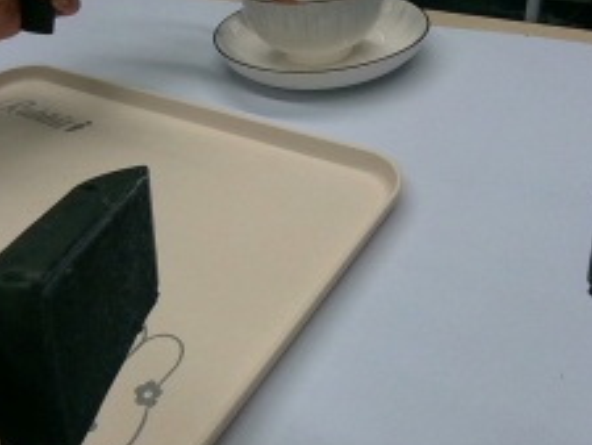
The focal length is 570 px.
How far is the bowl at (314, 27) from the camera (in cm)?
43.7
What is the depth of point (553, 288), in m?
0.27
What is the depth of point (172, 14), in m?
0.62
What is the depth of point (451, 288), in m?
0.27
